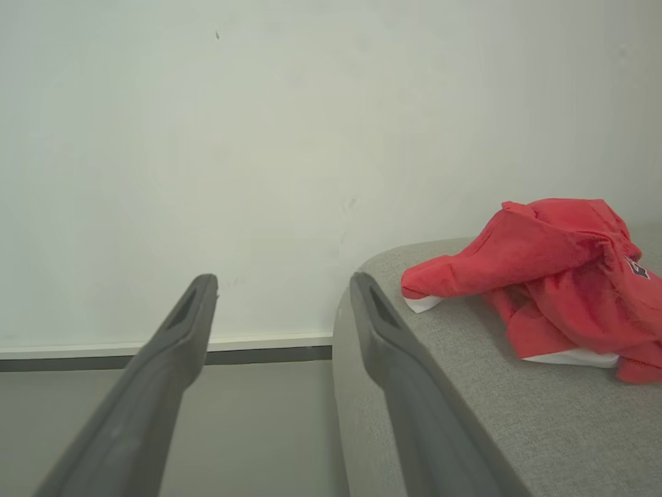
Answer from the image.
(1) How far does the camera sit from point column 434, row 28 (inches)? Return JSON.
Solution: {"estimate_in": 18.5}
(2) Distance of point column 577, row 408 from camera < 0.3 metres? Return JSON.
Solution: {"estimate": true}
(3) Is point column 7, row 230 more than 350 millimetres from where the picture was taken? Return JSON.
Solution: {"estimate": true}
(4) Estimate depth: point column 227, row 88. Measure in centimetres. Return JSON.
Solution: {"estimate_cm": 47.3}
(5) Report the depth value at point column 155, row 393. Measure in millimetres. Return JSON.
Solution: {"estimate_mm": 66}
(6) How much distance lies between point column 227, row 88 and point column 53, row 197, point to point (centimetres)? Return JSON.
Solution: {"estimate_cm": 33.9}
